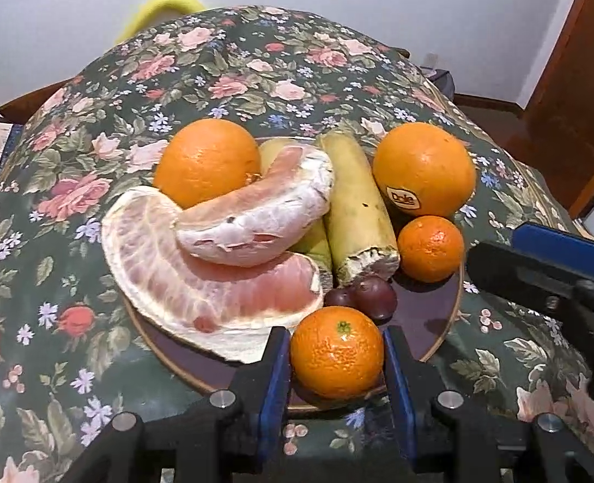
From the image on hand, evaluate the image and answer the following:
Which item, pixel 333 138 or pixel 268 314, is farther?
pixel 333 138

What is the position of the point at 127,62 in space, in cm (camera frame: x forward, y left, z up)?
(39.8, 25.8, 26.0)

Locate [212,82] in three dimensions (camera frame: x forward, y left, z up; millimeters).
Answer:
(353, 102, 184)

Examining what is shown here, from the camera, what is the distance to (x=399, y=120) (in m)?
0.335

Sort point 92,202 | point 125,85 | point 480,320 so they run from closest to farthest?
point 480,320 < point 92,202 < point 125,85

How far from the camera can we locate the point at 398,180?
17.2 centimetres

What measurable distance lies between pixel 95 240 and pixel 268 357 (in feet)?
0.478

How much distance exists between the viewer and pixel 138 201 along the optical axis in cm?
15.0

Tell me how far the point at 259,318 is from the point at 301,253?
3.5 cm

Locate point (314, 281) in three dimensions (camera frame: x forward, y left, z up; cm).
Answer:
(13.9, -0.7, -1.7)

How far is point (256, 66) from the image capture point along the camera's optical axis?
0.386m

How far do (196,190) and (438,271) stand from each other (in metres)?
0.127

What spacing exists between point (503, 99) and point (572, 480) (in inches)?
95.08

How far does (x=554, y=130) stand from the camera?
5.133ft

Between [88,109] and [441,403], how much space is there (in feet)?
1.530

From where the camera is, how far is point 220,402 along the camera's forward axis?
77mm

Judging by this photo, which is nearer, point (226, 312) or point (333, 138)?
point (226, 312)

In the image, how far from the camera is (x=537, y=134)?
5.614ft

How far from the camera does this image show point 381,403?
0.451 ft

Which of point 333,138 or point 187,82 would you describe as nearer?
point 333,138

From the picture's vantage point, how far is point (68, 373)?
0.421 ft

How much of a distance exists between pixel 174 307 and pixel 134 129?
0.234 m

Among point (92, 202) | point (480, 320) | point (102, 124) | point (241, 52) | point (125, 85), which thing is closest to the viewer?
point (480, 320)
